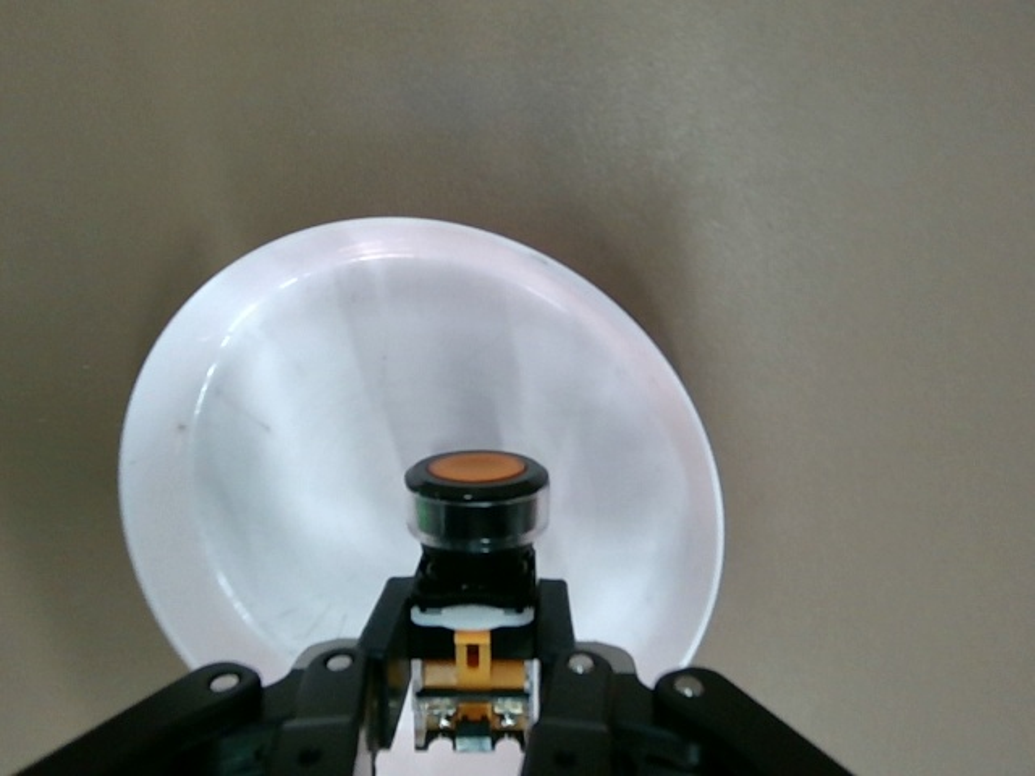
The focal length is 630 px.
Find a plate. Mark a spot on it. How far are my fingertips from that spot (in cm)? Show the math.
Where the fingertips would meet: at (480, 618), depth ~ 16.4 cm
Plate: at (364, 346), depth ~ 18.7 cm
Ahead = object depth - fingertip depth = 18.7 - 16.4 = 2.3 cm
Right of the fingertips ~ -3.6 cm
Down from the fingertips ~ -7.3 cm
Distance = sqrt(ahead**2 + right**2 + down**2) = sqrt(2.3**2 + (-3.6)**2 + (-7.3)**2) = 8.5 cm
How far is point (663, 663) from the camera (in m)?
0.19
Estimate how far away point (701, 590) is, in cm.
18.4
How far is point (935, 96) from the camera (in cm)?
16.0
